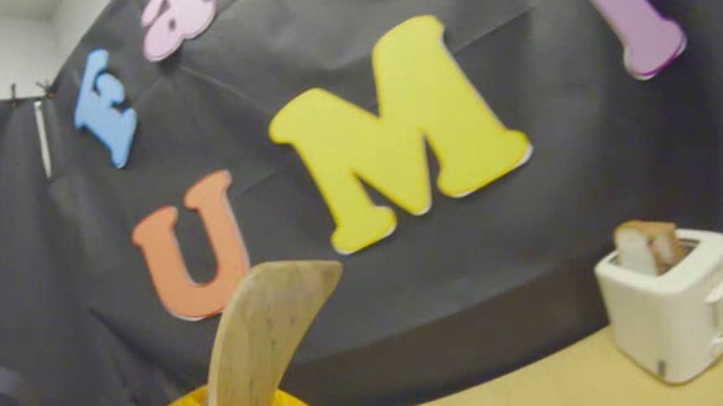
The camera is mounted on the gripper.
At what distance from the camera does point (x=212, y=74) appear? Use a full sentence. From the lens, point (x=212, y=74) is about 79.8 cm away.
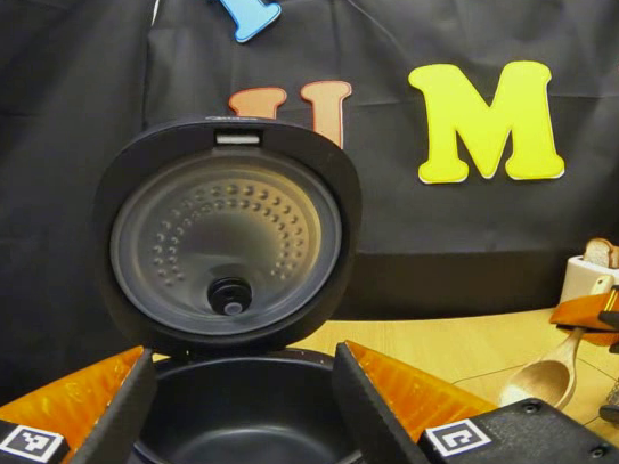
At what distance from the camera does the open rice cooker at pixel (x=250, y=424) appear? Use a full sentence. From the lens, the open rice cooker at pixel (x=250, y=424) is about 32.7 cm away.
